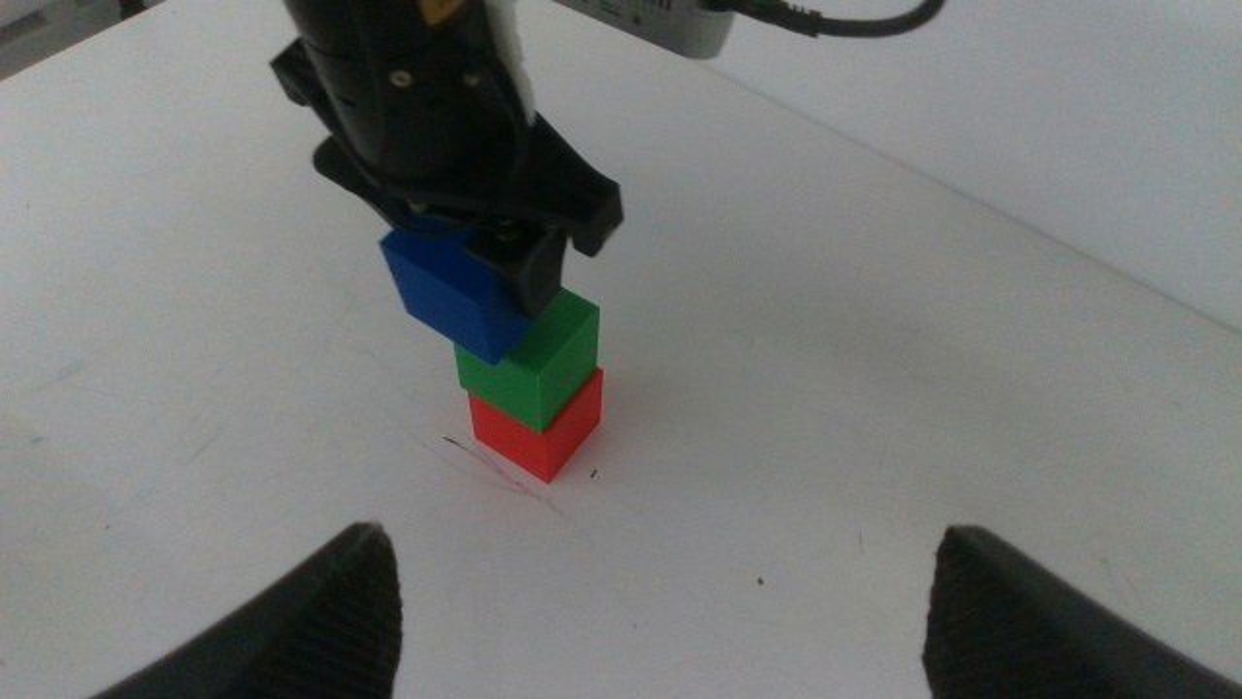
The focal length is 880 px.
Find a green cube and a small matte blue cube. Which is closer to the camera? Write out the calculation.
Green cube: pixel (540, 371), depth: about 39.4 cm
Small matte blue cube: pixel (455, 298), depth: about 35.2 cm
Depths: 35.2 < 39.4
Answer: small matte blue cube
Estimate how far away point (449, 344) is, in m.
0.528
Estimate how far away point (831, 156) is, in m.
0.642
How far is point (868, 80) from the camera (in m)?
0.623
